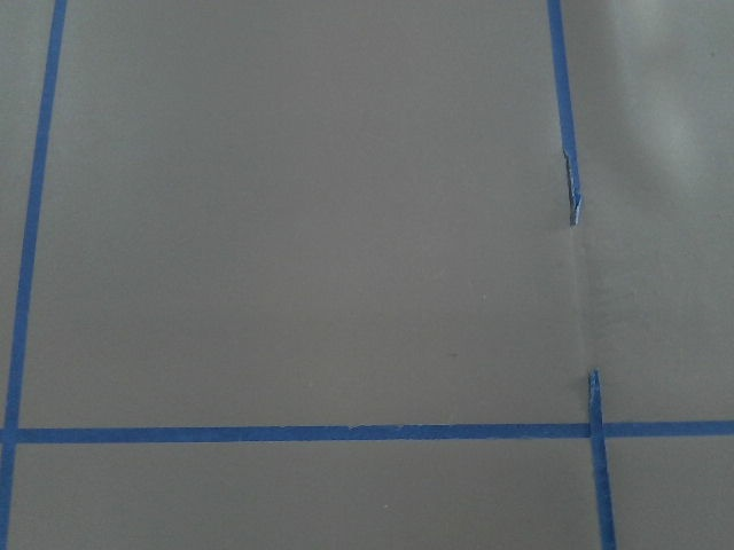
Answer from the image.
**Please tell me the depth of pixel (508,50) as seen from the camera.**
The depth is 42.2 centimeters.

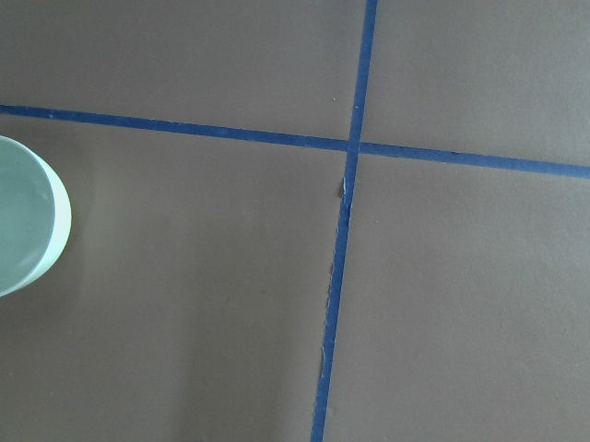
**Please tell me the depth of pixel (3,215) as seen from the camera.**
The depth is 39.7 centimeters.

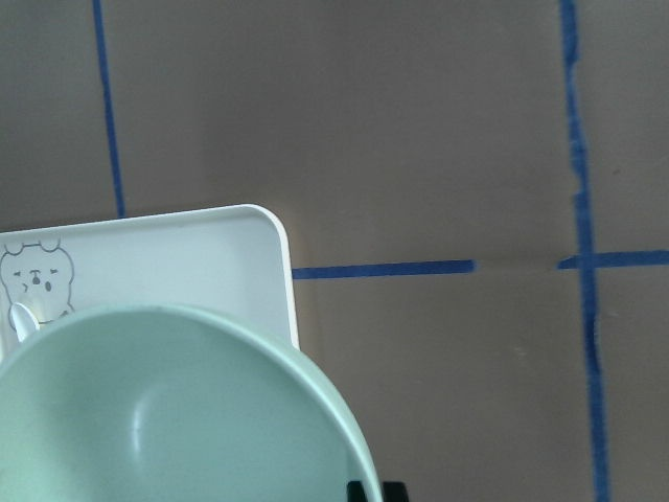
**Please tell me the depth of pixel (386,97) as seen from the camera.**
The depth is 36.2 centimeters.

